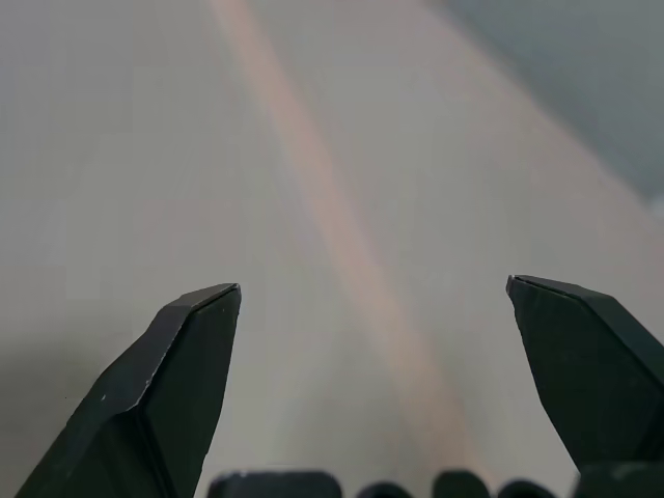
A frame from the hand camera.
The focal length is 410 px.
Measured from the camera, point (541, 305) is 0.088 metres away.
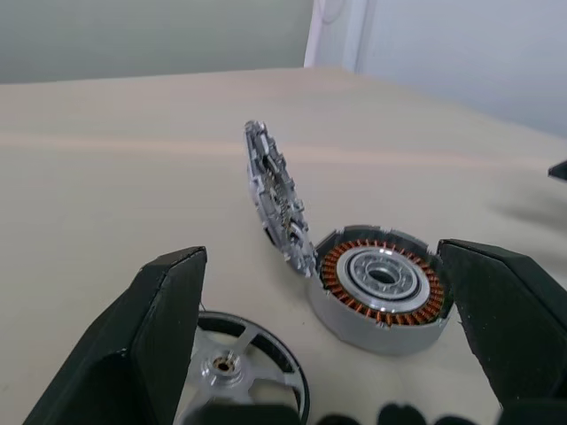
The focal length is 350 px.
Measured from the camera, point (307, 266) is 0.177 metres away.
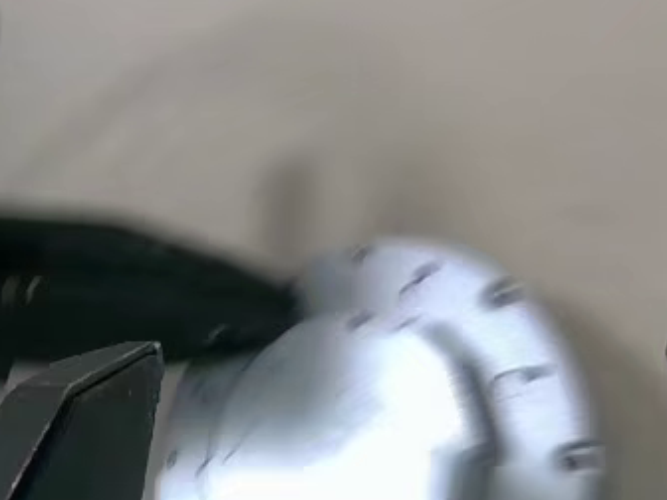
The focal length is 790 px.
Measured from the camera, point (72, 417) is 0.072 metres away.
